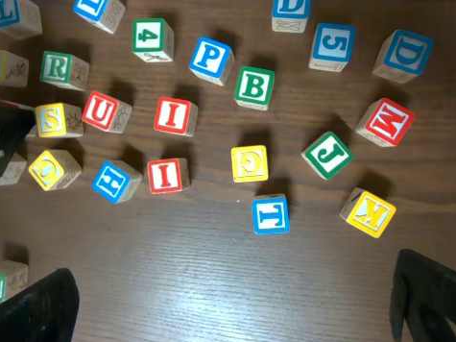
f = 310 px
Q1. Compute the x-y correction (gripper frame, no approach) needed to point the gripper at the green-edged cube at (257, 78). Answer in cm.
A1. right: 2.6 cm and up: 3.3 cm

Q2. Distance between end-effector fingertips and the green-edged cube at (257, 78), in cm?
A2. around 20.7 cm

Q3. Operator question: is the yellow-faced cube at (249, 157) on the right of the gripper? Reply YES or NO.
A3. YES

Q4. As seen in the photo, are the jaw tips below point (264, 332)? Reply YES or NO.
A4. NO

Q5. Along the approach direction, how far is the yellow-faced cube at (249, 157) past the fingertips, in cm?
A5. around 17.9 cm

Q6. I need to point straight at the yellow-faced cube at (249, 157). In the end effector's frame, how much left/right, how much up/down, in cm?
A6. right: 1.9 cm and down: 3.0 cm

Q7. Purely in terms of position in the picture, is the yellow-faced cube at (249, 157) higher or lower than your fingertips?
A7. higher

